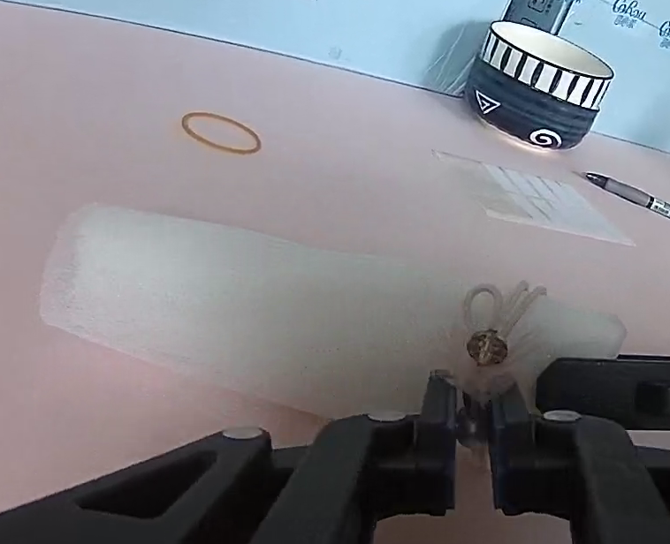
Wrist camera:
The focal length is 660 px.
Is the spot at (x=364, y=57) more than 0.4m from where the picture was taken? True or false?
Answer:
True
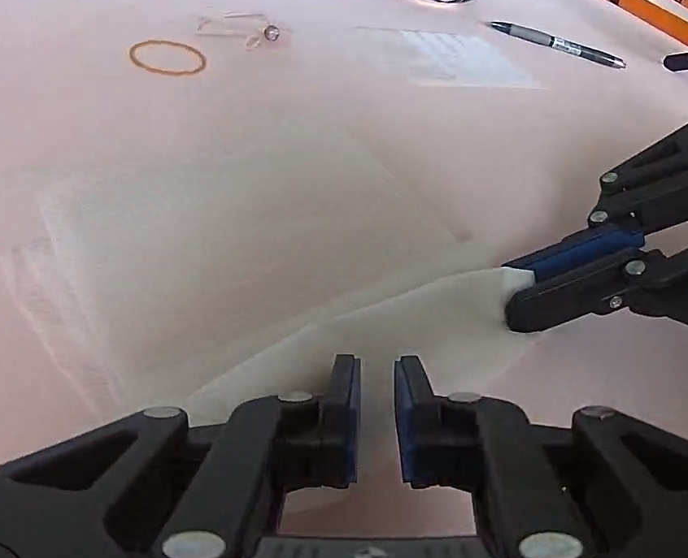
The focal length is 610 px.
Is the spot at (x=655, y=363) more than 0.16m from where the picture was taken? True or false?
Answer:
True
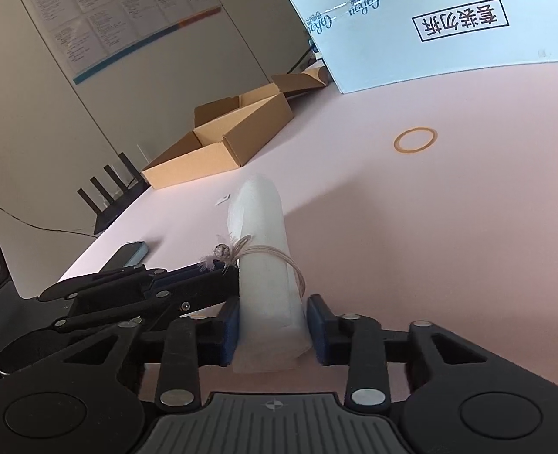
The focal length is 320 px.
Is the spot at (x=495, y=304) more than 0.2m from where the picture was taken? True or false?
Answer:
False
